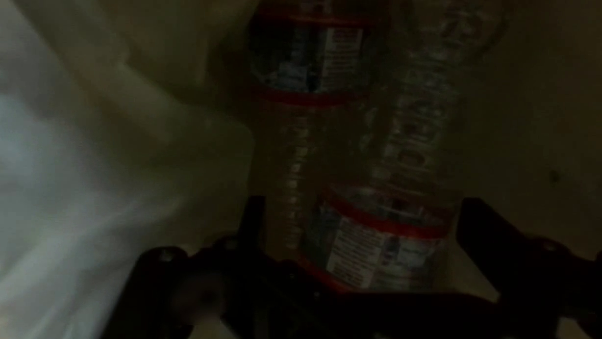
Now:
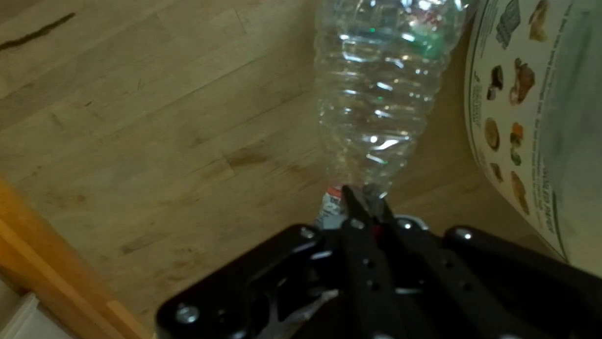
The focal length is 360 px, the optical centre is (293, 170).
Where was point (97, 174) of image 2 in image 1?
out of view
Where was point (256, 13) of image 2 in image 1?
out of view
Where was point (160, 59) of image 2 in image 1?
out of view
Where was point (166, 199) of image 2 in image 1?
out of view
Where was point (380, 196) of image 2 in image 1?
on the gripper
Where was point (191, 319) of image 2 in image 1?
on the gripper
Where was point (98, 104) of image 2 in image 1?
out of view
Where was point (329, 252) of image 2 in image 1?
on the gripper
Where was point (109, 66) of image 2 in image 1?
out of view
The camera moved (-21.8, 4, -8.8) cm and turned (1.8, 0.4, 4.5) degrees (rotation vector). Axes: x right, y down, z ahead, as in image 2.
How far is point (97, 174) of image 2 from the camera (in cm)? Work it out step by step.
In image 1: out of view, so can't triangulate
Estimated depth ≈ 36.4 cm
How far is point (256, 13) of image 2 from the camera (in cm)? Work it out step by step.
In image 1: out of view, so can't triangulate
Estimated depth ≈ 30.8 cm
